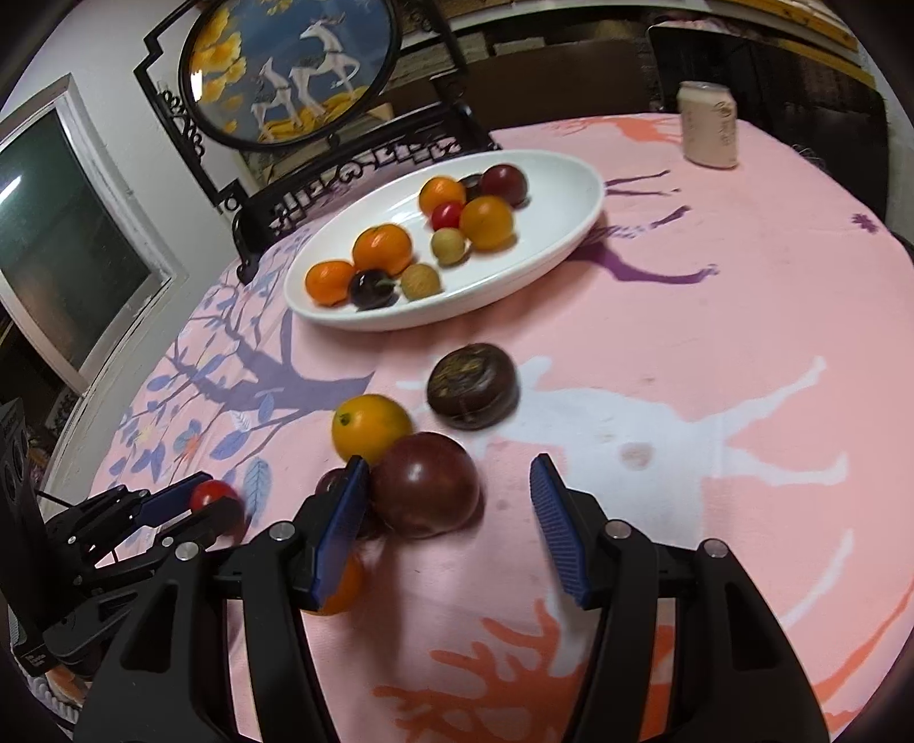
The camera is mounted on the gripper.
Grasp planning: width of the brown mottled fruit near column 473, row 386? 4.0 cm
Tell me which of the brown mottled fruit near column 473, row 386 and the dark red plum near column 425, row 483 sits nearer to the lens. the dark red plum
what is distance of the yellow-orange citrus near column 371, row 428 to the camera 13.6 cm
